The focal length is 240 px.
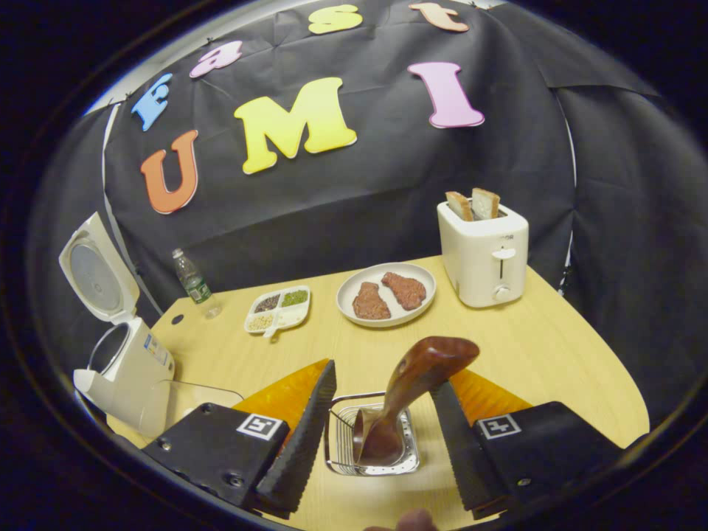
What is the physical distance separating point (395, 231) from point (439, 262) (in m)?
0.186

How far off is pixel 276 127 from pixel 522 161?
780 millimetres

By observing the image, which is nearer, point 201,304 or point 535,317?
point 535,317

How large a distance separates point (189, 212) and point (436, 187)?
32.83 inches

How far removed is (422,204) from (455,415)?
2.147ft

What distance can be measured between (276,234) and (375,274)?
1.170ft

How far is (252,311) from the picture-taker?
55.3 centimetres

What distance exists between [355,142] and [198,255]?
2.283ft

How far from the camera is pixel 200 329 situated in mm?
548

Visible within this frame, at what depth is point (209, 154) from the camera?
607 mm

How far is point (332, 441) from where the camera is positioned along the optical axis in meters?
0.216

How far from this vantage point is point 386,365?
32.4cm

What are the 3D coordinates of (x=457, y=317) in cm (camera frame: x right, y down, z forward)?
(17.8, 10.3, 37.3)

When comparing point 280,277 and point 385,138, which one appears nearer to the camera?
point 385,138

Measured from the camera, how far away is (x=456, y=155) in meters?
0.574

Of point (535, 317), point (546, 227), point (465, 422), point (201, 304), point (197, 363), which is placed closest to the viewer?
point (465, 422)

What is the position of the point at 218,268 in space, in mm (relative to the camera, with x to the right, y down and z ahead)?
(-497, 8, 766)

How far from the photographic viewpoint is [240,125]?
574mm

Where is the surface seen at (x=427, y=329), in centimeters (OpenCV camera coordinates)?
(12.1, 12.2, 37.1)

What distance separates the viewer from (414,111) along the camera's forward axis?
1.736ft

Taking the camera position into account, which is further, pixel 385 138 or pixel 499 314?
pixel 385 138

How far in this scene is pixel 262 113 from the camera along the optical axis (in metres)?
0.561

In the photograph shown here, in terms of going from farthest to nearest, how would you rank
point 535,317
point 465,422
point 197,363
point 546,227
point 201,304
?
point 546,227
point 201,304
point 197,363
point 535,317
point 465,422
